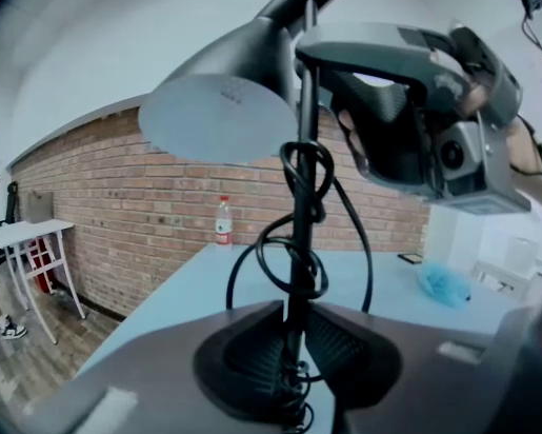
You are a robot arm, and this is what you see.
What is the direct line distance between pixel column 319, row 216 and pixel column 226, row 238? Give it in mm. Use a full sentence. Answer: The distance from pixel column 319, row 216 to pixel column 226, row 238 is 572 millimeters.
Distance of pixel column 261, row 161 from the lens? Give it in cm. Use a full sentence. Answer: From the viewpoint of this photo, pixel column 261, row 161 is 68.9 centimeters away.
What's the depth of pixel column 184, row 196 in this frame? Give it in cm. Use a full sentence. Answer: The distance between the lens and pixel column 184, row 196 is 71.8 centimeters.
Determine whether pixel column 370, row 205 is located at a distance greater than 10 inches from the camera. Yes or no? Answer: Yes
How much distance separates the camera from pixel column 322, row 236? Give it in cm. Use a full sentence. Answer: From where the picture was taken, pixel column 322, row 236 is about 72.8 centimeters away.
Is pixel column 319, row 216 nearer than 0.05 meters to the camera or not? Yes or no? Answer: No
